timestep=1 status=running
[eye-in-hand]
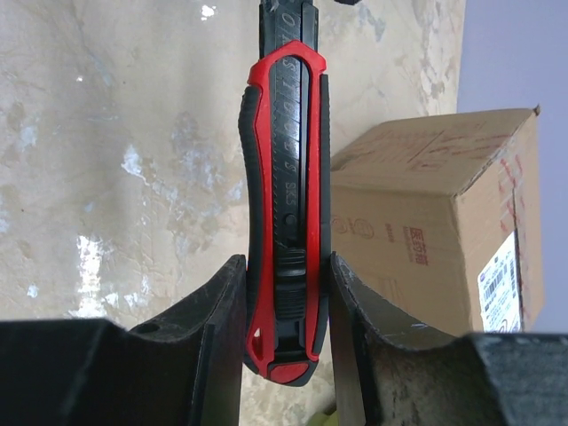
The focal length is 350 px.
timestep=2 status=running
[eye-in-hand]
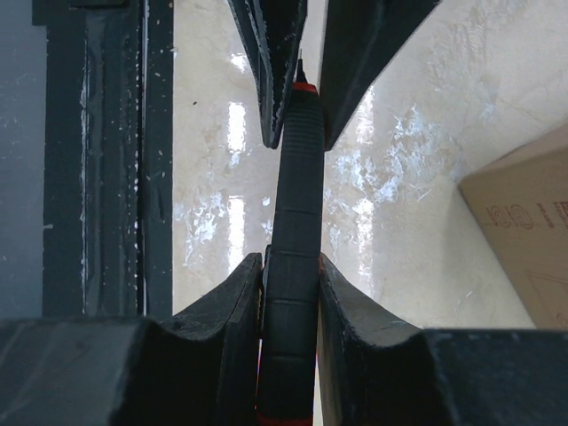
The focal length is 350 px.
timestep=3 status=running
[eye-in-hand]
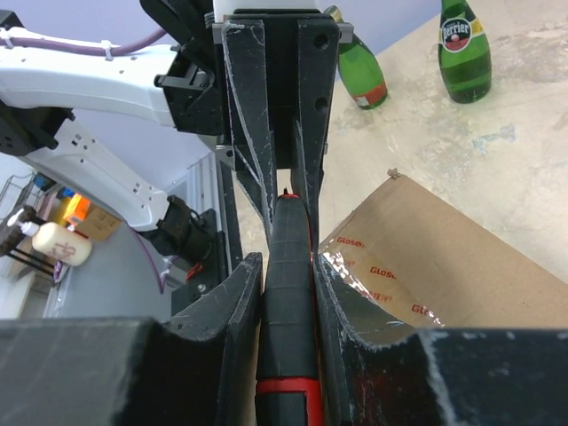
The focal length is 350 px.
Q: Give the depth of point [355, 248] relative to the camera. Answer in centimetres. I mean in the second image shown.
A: That's 37.7 cm.
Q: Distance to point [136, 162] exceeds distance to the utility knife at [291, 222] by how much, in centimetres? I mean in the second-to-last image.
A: By about 27.8 cm.
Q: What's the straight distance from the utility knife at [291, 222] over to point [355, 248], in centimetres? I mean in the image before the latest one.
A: About 26.9 cm.
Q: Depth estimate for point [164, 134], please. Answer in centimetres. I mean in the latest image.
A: It's roughly 80.8 cm from the lens.
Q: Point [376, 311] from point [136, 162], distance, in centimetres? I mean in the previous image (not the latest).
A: Around 37.9 cm, point to point.
